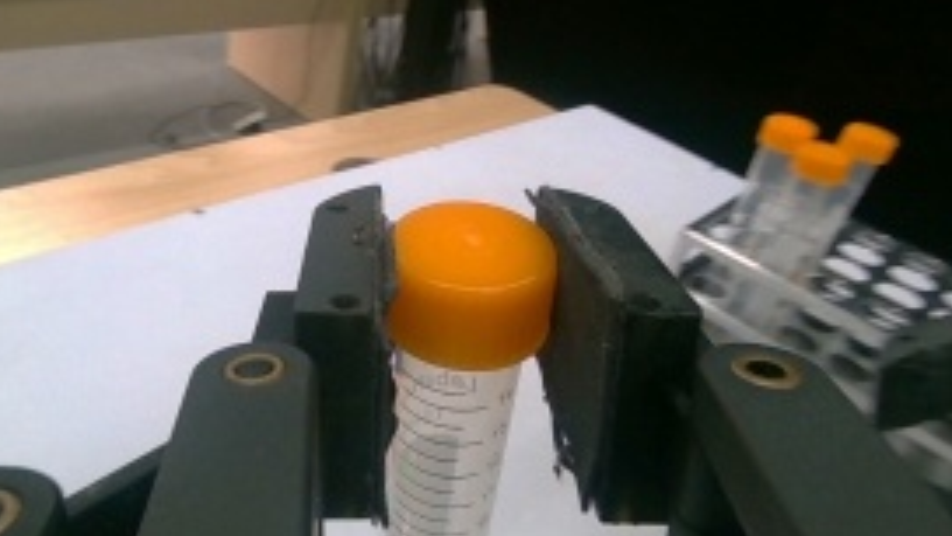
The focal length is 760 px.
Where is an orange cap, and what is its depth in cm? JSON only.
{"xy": [477, 257], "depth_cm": 9.6}
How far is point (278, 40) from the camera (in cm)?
213.3
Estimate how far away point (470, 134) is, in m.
0.639
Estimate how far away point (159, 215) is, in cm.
46.5
